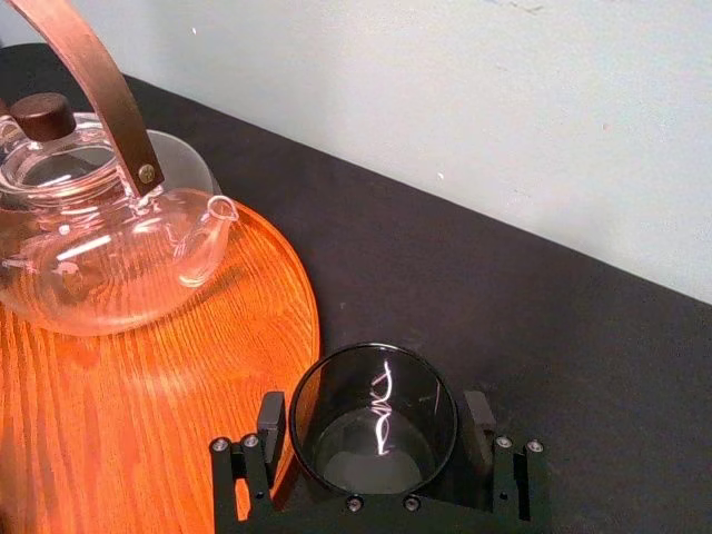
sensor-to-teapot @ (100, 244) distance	22.9 cm.
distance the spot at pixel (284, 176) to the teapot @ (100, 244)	19.4 cm.
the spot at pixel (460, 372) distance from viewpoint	24.8 cm.
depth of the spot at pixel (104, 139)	24.2 cm.
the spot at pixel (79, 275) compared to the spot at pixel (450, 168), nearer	The spot at pixel (79, 275).
